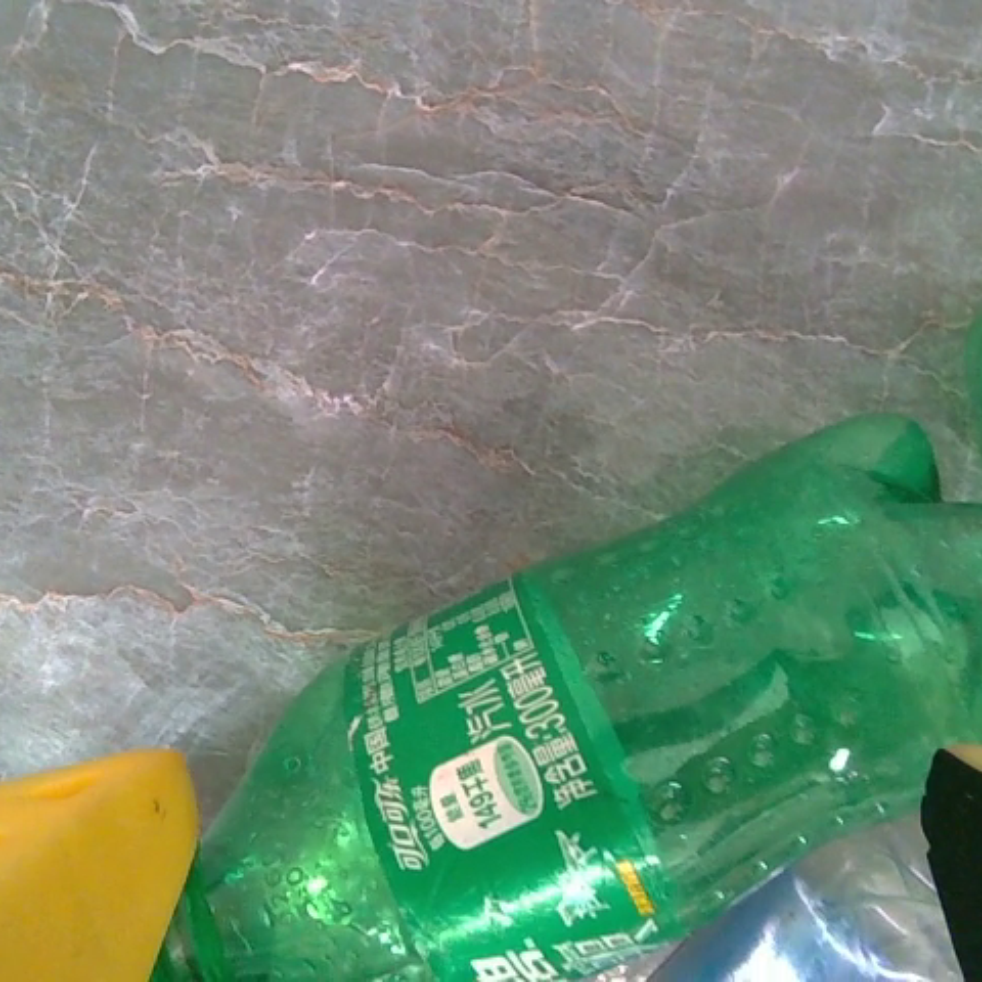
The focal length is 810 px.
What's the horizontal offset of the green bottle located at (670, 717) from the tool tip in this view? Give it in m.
About 0.016 meters right.
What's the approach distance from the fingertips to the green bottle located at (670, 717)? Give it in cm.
Around 1.3 centimeters to go.
